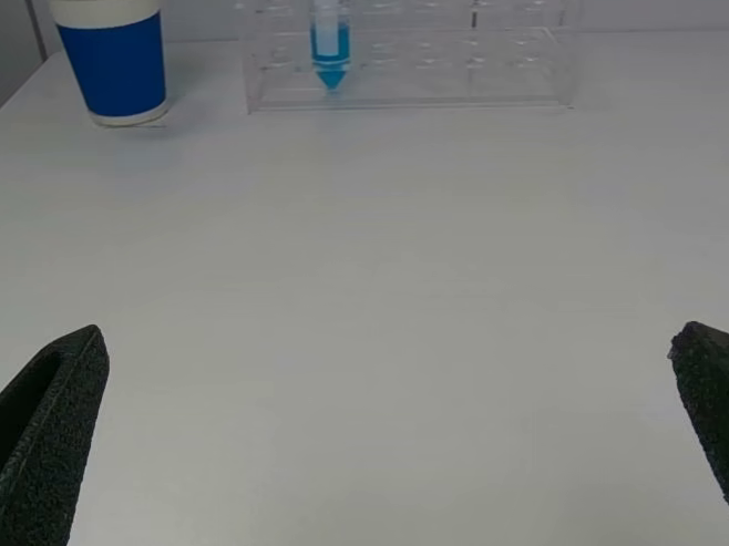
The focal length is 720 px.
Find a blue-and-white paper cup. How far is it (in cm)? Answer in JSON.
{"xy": [116, 57], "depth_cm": 50.0}
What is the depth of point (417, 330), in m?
0.34
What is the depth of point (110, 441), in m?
0.29
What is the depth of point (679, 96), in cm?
54.7
